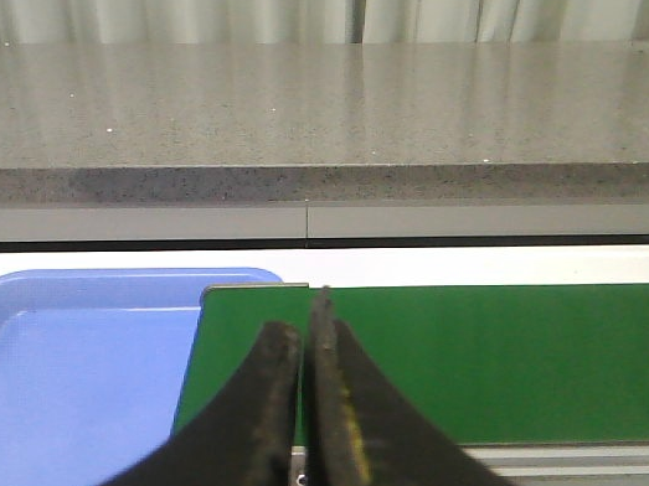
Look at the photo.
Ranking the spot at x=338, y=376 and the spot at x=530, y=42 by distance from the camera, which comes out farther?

the spot at x=530, y=42

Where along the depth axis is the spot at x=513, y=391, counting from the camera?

35.8 centimetres

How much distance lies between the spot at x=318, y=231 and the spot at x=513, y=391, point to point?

31.1 centimetres

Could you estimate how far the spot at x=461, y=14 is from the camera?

107.0 centimetres

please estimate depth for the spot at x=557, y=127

68.2 centimetres

